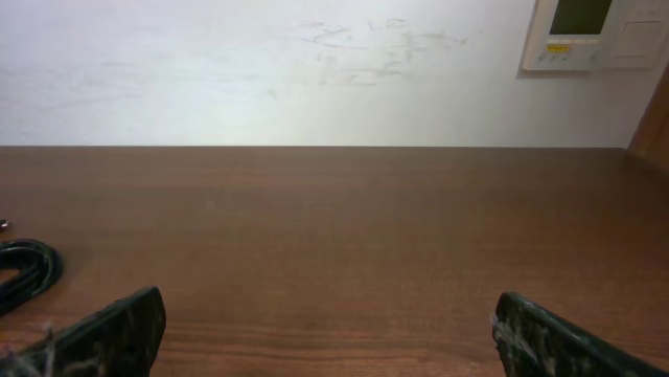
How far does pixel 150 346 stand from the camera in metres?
0.09

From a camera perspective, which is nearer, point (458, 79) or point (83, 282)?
point (83, 282)

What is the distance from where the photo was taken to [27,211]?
451mm

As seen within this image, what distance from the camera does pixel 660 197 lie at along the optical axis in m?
0.48

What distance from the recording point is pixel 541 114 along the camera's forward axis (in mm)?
611

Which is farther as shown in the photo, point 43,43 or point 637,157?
point 637,157

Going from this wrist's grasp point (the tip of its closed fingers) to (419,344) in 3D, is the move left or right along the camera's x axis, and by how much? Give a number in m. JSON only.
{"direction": "right", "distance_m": 0.073}

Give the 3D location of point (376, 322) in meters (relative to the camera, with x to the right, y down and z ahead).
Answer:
(0.040, 0.118, 0.296)

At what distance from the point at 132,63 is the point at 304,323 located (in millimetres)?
523

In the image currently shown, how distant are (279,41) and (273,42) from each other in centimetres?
1.0

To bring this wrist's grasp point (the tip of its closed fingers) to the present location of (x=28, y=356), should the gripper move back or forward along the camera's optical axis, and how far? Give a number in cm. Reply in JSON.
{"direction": "back", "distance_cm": 3.6}

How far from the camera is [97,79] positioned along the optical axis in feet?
1.88

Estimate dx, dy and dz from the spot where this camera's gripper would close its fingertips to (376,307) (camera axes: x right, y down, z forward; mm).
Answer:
(42, 75, 215)

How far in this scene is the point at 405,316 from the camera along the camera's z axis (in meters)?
0.30

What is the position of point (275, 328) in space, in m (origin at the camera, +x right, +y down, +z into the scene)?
(-0.048, 0.121, 0.290)

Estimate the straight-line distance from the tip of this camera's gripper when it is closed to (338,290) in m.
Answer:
0.24

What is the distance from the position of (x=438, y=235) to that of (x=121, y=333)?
0.38m

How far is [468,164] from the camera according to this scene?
574mm

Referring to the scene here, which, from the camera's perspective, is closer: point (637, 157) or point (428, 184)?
point (428, 184)

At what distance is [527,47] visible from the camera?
550 millimetres

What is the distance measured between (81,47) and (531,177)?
75.8 centimetres

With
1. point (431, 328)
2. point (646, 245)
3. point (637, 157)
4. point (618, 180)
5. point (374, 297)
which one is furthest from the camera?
point (637, 157)

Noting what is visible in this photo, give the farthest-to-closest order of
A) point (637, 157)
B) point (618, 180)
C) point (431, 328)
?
point (637, 157)
point (618, 180)
point (431, 328)

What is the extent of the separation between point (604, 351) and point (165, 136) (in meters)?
0.68

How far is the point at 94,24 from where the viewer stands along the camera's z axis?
21.01 inches

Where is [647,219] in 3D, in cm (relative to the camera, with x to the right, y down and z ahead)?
(41.1, 4.2, 43.7)

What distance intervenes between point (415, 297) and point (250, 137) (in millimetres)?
432
